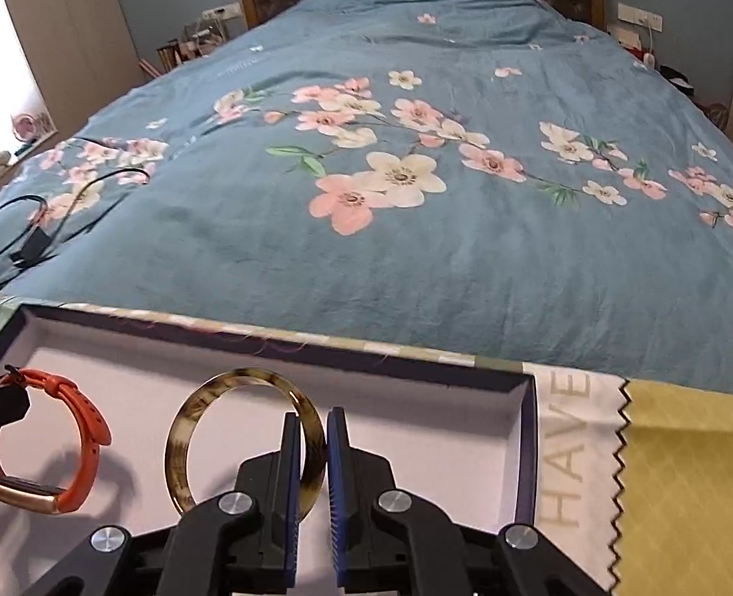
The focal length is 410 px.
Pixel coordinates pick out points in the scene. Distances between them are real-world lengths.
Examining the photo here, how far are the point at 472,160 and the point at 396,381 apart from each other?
0.373 m

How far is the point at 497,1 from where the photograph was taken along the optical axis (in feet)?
4.000

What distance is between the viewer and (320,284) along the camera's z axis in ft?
1.139

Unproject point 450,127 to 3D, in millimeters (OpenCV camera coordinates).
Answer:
(127, -244, 549)

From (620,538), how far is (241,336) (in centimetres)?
18.3

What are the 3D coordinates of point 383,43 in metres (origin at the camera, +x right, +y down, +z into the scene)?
(0.061, -0.615, 0.859)

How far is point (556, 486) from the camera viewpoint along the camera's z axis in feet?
0.461

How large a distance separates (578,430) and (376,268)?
222mm

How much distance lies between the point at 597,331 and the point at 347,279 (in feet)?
0.702

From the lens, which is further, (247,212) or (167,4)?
(167,4)

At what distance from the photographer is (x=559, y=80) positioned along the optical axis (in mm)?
755

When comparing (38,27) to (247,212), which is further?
(38,27)

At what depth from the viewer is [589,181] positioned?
45.4 cm

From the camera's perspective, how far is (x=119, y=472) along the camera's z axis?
0.498ft

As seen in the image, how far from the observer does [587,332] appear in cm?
29.5

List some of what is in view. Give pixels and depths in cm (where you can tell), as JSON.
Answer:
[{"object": "orange watch band", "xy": [88, 429]}, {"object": "dark-rimmed tray", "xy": [525, 450], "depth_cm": 13.1}, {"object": "tortoiseshell bangle", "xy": [186, 427]}]

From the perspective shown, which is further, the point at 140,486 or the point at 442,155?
the point at 442,155

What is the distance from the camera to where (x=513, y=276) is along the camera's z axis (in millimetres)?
322
